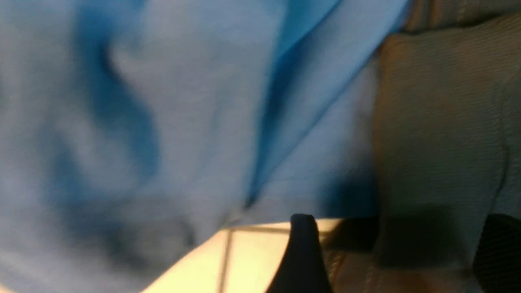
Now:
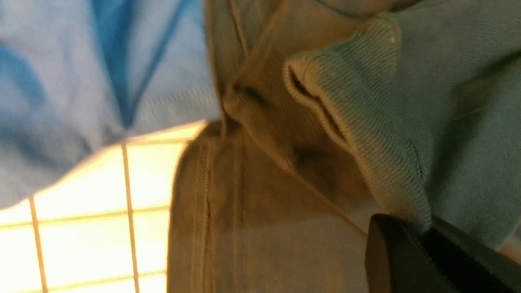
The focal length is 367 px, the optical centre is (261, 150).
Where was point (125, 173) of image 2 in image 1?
[223, 266]
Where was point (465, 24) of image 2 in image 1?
out of view
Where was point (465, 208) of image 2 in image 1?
out of view
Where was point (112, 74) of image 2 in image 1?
[252, 140]
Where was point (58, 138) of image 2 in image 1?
[158, 229]
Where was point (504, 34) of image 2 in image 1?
out of view
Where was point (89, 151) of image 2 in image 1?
[193, 244]
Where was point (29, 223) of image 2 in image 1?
out of view
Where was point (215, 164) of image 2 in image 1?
[344, 267]
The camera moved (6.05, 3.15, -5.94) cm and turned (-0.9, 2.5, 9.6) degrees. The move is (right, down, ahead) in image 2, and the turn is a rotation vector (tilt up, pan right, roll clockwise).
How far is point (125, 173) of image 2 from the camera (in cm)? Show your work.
Match in image 1: (223, 266)
Lens distortion: small
With the camera's turn undone = (223, 266) rotated by (0.9, -2.5, -9.6) degrees = (226, 266)
Shift in x = 226 − 125 = 101 px
Pixels from centre = 226 − 261 = -35 px
Depth = (focal length × move right − pixels from centre × move ahead) / shift = (367 × 6.05 − (-35) × (-5.94)) / 101 = (2220.35 − 207.9) / 101 = 2012.45 / 101 = 19.9 cm
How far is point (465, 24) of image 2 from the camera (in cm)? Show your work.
Match in image 1: out of view, so can't triangulate
Estimated depth ≈ 21.7 cm
